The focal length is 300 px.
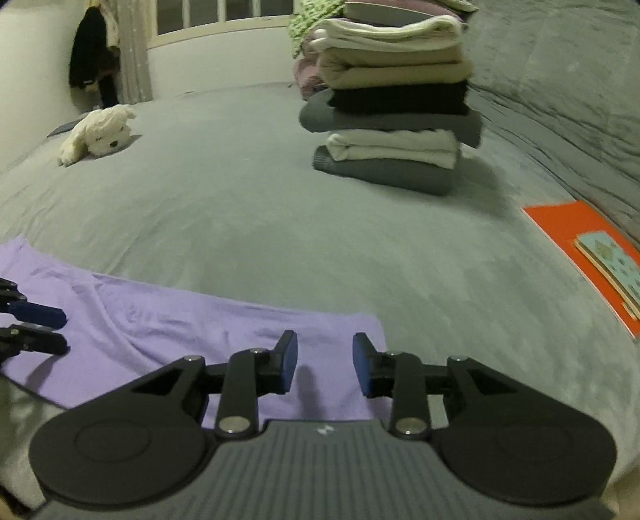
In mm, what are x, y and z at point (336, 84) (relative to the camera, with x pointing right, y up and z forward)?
(20, 223, 338)

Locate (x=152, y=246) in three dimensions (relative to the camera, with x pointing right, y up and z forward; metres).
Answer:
(-0.174, 0.015, 0.279)

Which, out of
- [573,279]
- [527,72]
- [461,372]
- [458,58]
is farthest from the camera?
[527,72]

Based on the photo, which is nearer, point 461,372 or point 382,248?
point 461,372

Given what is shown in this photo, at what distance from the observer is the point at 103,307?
0.21 metres

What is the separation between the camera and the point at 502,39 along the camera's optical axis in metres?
0.53

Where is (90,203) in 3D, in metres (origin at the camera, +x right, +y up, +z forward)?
(-0.363, 0.092, 0.370)

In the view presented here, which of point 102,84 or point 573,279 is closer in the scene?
point 573,279

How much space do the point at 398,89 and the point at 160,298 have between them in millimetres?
341

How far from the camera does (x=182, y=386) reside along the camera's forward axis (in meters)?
0.07

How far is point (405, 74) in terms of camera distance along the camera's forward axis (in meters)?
0.30

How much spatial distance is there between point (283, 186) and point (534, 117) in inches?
22.20

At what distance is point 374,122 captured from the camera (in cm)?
35.1

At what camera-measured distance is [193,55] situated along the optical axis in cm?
199.5

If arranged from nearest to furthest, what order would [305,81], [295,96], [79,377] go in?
1. [79,377]
2. [305,81]
3. [295,96]

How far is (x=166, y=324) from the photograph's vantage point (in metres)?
0.20

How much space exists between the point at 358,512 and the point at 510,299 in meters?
0.24

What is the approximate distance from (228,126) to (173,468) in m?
0.73

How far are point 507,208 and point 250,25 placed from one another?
2610 millimetres

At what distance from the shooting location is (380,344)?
0.620ft

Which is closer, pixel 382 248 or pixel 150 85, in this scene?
pixel 382 248

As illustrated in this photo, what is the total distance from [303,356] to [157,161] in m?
0.49

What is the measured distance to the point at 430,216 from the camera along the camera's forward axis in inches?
12.66
